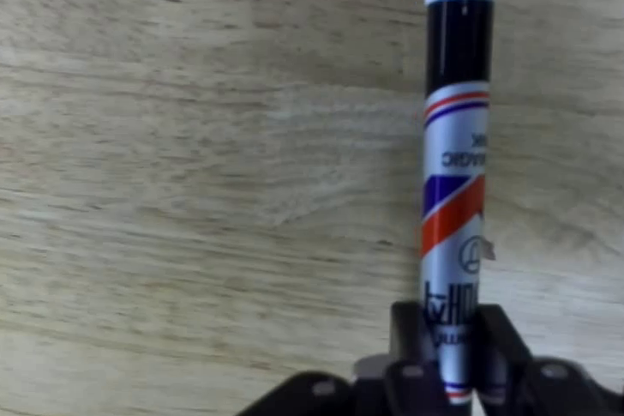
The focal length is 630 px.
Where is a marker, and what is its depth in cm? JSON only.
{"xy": [461, 0], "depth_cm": 14.7}
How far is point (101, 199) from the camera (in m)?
0.231
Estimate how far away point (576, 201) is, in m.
0.203
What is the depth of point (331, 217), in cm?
21.9
